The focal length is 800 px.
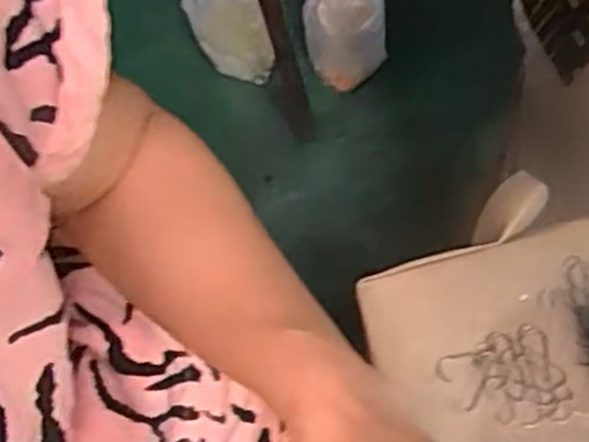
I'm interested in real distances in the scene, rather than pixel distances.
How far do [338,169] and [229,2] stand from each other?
0.36 m

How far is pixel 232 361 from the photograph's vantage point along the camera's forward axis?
1.148 ft

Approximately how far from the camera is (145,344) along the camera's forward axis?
1.538 feet

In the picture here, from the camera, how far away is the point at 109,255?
1.290 ft

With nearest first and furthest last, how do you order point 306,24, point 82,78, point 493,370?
point 82,78 < point 493,370 < point 306,24

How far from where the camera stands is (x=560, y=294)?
0.46 m

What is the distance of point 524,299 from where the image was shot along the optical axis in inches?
18.14

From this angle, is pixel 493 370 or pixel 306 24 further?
pixel 306 24

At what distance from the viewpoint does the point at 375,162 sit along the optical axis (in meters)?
1.44

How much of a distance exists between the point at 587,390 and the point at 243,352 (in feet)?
0.71

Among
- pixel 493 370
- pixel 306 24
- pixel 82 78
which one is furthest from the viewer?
pixel 306 24

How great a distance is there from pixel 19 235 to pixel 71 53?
7.5 centimetres

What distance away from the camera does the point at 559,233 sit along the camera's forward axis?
47.0cm

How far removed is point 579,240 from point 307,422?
24.6cm

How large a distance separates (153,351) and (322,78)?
3.309ft

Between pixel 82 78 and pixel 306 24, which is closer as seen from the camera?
pixel 82 78

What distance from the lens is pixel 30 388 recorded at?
33.3cm

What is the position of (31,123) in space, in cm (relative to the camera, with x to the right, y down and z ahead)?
(-8.9, -3.4, 29.7)

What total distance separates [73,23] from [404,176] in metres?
1.15

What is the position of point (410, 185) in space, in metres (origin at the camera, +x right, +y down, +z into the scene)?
(0.210, -0.063, 1.423)

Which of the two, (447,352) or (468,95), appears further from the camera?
(468,95)

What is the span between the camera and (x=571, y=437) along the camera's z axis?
43.0cm

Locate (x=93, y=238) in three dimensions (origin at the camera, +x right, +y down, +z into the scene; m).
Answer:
(-0.091, 0.008, 0.394)
